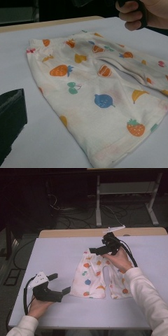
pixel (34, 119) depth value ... 0.19 m.
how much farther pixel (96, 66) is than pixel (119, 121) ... 0.08 m.
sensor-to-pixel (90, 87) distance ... 0.25 m.
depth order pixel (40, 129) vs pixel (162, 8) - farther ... Pixel (162, 8).
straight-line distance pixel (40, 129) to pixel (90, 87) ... 0.10 m.
